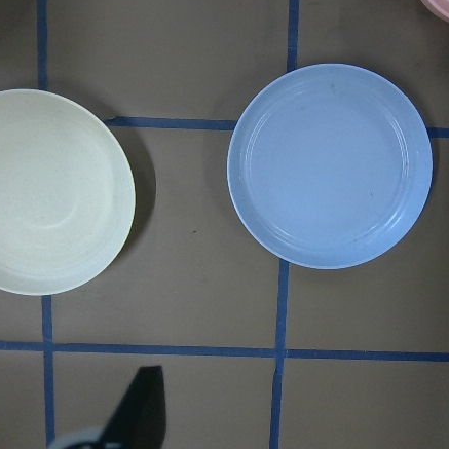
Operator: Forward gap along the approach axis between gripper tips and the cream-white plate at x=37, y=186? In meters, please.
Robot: Around 0.328 m.
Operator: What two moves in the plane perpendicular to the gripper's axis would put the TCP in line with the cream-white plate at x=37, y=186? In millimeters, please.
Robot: 250 mm left, 44 mm up.
